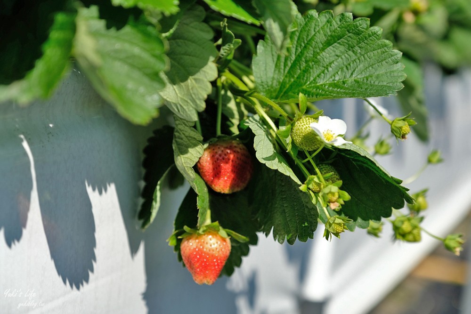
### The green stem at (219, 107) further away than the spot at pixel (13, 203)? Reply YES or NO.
YES

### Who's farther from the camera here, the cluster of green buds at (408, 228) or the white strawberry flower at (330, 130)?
The cluster of green buds

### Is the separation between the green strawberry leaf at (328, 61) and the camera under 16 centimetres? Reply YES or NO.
NO

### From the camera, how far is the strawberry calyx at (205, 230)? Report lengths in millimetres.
367 millimetres

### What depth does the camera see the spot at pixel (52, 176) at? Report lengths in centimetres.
34.2 centimetres

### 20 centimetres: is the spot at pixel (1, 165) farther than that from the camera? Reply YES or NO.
YES

